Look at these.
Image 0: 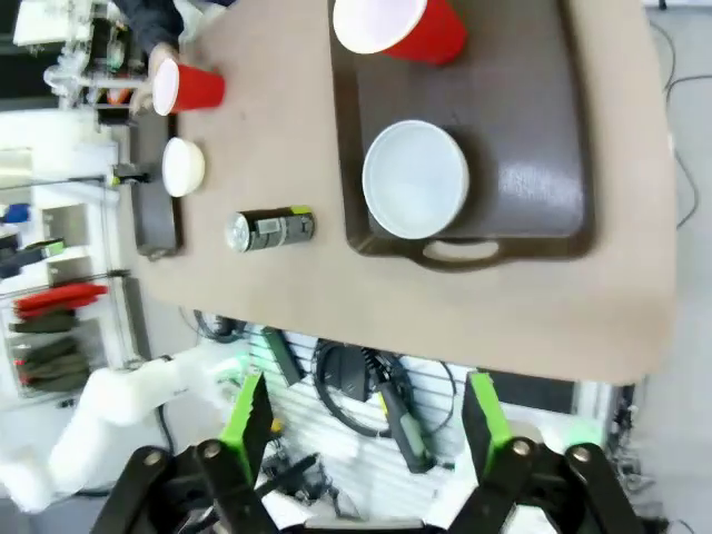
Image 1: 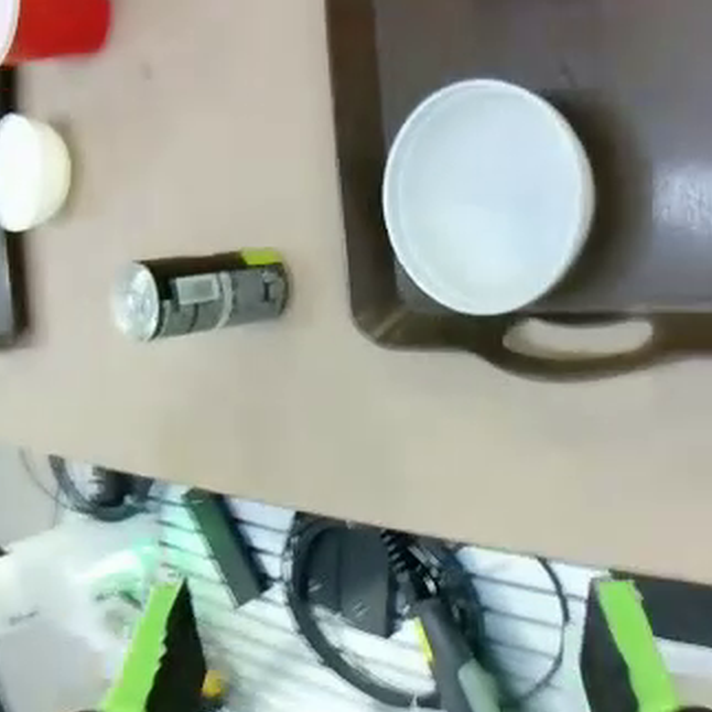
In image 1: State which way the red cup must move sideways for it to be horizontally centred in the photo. right
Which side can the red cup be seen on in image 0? left
